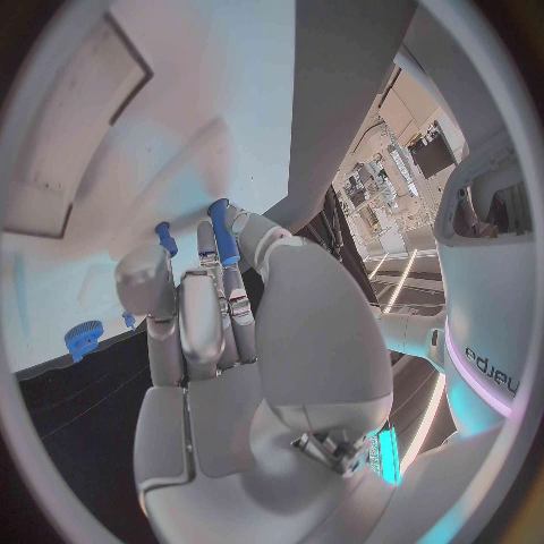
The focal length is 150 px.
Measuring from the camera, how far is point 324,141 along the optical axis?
148mm

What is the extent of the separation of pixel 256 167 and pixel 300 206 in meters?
0.23

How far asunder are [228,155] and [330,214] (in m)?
0.59

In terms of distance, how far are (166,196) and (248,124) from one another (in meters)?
0.07

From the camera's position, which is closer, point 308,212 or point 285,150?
point 285,150

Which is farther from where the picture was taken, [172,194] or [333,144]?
[333,144]

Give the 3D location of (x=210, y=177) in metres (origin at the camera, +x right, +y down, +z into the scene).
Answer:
(-0.040, -0.054, 0.097)

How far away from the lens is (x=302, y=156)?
152 millimetres

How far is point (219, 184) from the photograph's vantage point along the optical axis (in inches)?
4.28

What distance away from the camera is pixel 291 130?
0.351 ft

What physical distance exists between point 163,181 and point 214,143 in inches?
1.40

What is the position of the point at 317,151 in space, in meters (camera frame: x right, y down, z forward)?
(0.063, -0.119, 0.160)

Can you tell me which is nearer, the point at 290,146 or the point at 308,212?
the point at 290,146

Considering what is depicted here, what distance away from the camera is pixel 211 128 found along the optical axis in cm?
6.7

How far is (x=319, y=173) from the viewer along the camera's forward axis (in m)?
0.22

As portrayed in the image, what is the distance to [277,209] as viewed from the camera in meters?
0.25

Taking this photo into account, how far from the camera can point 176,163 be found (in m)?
0.07
